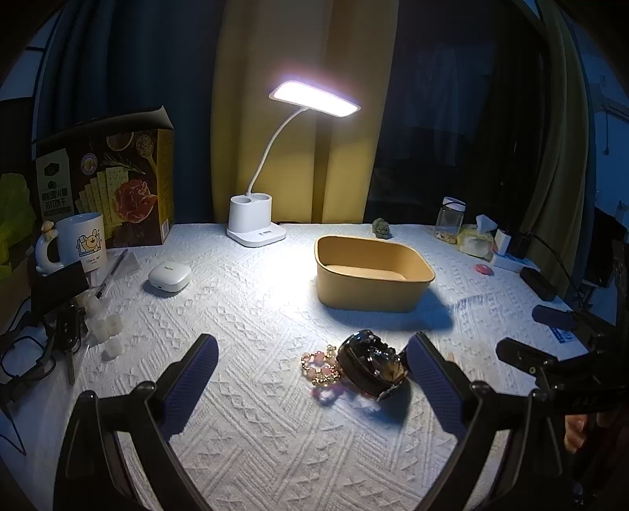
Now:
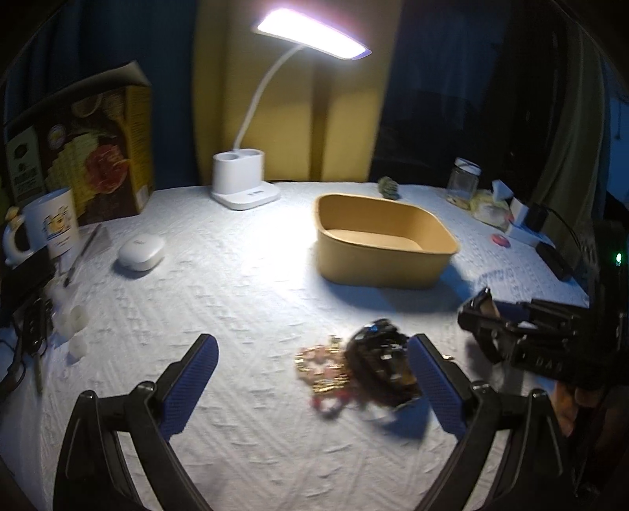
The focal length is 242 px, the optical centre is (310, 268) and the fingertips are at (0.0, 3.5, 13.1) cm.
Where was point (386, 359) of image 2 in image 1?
[371, 360]
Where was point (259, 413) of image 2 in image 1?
[270, 400]
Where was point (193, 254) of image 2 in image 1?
[214, 281]
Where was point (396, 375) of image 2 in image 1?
[377, 372]
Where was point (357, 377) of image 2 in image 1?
[347, 375]
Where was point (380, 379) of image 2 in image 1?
[365, 373]
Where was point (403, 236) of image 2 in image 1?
[390, 269]
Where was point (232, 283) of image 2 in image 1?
[248, 306]
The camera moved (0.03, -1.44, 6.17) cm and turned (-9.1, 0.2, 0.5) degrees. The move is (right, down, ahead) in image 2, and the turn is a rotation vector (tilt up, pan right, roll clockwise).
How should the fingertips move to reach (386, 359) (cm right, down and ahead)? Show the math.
Match in image 1: (371, 360)
Lens distortion: small
Without the rotation = (371, 360) rotated by (9.1, -0.2, -0.5) degrees = (368, 318)
Shift in y = 318 - 359 = -41 px
Pixels from centre = 318 - 268 = 50 px
Depth = (focal length × move down - pixels from centre × move ahead) / shift = (242 × (-1.44) - 50 × 6.17) / (-41) = (-348.48 - 308.5) / (-41) = -656.98 / (-41) = 16.0 cm
Right of the camera ≈ 5.5 cm
Down from the camera ≈ 6.6 cm
From the fingertips = (right, down, depth) - fingertips = (5.5, 6.6, 16.0) - (0.0, 3.5, 13.1) = (5.5, 3.1, 2.9) cm
Between the fingers? no
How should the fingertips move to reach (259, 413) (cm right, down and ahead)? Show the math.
Match in image 1: (270, 400)
Lens distortion: large, but it has little effect on this depth
Without the rotation = (270, 400) rotated by (9.1, -0.2, -0.5) degrees = (273, 354)
Shift in y = 354 - 413 = -59 px
Pixels from centre = 354 - 268 = 86 px
Depth = (focal length × move down - pixels from centre × move ahead) / shift = (242 × (-1.44) - 86 × 6.17) / (-59) = (-348.48 - 530.62) / (-59) = -879.1 / (-59) = 14.9 cm
Right of the camera ≈ -3.7 cm
Down from the camera ≈ 10.5 cm
From the fingertips = (right, down, depth) - fingertips = (-3.7, 10.5, 14.9) - (0.0, 3.5, 13.1) = (-3.7, 7.0, 1.8) cm
Between the fingers? no
